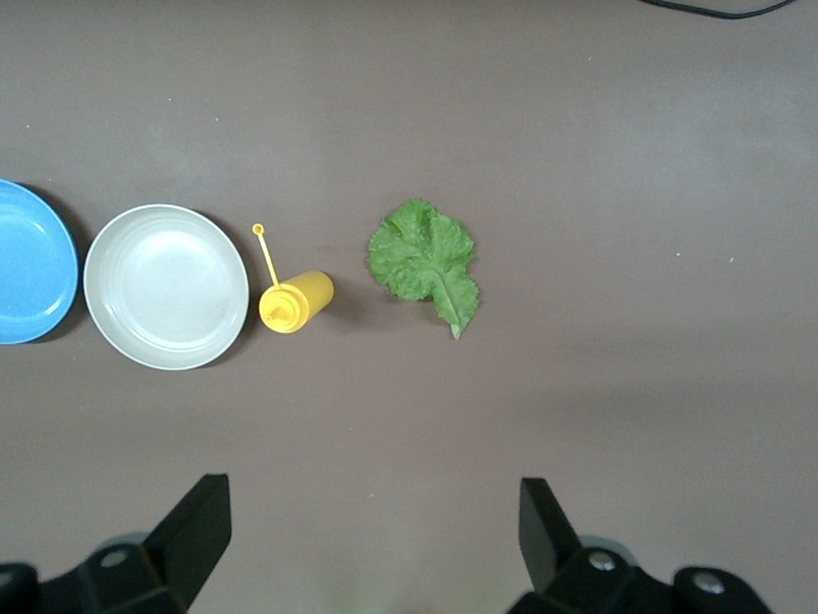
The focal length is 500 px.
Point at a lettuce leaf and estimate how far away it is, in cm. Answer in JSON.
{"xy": [422, 250], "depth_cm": 57.7}
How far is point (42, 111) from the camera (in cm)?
57.5
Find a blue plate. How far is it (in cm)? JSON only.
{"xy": [38, 255], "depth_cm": 58.5}
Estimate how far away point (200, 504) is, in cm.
12.9
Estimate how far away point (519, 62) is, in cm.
55.5
